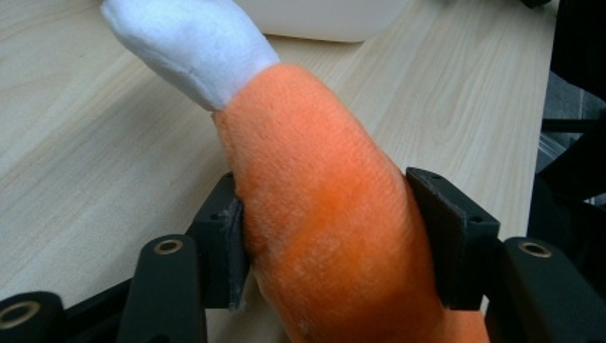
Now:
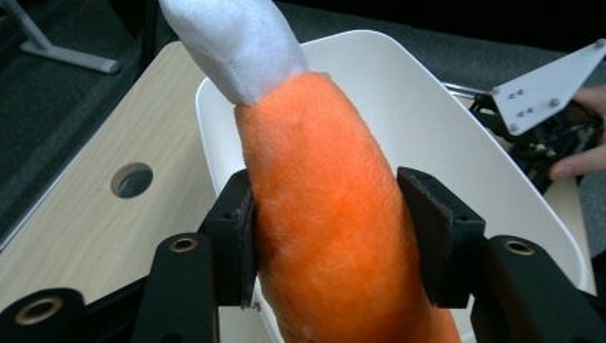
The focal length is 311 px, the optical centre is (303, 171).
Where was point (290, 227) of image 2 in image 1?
moved
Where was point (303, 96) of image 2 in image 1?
moved
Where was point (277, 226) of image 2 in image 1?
moved
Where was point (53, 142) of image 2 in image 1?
out of view
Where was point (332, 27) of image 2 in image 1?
out of view
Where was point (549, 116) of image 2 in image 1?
out of view
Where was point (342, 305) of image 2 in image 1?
moved
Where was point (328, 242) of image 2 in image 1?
moved
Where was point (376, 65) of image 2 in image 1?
out of view
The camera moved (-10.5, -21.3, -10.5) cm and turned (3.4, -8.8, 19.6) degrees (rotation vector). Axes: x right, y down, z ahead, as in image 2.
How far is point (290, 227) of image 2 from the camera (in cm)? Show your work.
In image 1: it moved, so can't triangulate
Depth by eye ≈ 8.2 cm
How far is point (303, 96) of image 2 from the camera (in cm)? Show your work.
In image 1: it moved, so can't triangulate
Depth by eye ≈ 8.8 cm
